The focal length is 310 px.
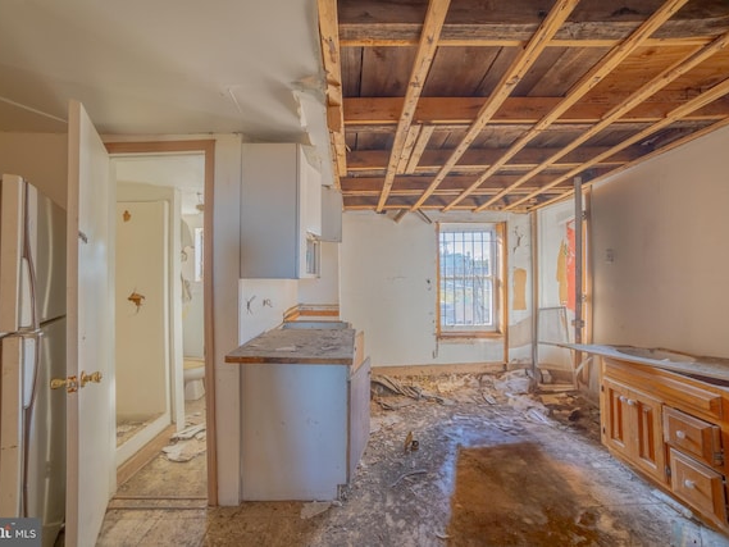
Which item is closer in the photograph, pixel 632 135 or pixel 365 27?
pixel 365 27

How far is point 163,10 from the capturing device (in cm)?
98

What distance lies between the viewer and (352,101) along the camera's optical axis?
174cm

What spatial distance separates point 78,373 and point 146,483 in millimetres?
1274

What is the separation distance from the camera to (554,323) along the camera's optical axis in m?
4.06

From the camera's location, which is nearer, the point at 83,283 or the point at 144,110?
the point at 83,283

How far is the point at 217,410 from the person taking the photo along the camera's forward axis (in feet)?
6.02

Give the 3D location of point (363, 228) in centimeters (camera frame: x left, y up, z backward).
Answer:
(2, 61, -427)

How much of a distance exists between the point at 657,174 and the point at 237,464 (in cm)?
362

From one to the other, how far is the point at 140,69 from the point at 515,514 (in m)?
2.91

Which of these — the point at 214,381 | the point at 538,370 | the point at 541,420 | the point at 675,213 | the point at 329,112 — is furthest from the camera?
the point at 538,370

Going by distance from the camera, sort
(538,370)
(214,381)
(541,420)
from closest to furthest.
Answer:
(214,381) < (541,420) < (538,370)

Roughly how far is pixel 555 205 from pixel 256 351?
13.2 ft

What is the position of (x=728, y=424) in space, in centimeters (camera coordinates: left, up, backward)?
(-172, -72, -148)

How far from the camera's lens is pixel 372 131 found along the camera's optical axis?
2.04 m

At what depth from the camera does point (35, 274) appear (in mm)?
1283

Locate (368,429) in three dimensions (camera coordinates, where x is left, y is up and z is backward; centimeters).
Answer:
(-3, -122, -242)

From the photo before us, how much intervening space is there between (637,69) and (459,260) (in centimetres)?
300

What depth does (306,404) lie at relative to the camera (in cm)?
187

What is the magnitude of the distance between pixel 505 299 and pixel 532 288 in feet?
1.30

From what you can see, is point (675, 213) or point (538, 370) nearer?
point (675, 213)

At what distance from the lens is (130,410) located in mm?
2594

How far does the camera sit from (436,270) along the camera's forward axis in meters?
4.30
